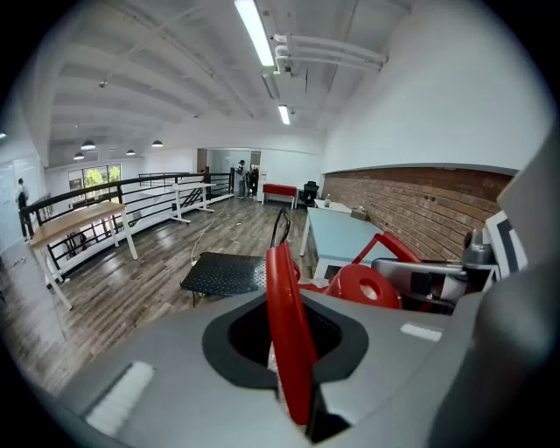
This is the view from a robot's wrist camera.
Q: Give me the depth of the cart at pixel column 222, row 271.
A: Roughly 1.23 m from the viewpoint.
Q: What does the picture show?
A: A wide fisheye view of a large room with a wood-look floor, white walls, tables and railings, with a red object at the gripper in front.
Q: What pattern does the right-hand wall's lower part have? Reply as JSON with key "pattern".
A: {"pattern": "brick"}
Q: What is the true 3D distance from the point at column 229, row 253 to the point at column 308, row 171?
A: Somewhere around 4.29 m.
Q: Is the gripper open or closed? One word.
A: Closed
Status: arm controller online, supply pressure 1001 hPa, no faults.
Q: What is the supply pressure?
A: 1001 hPa
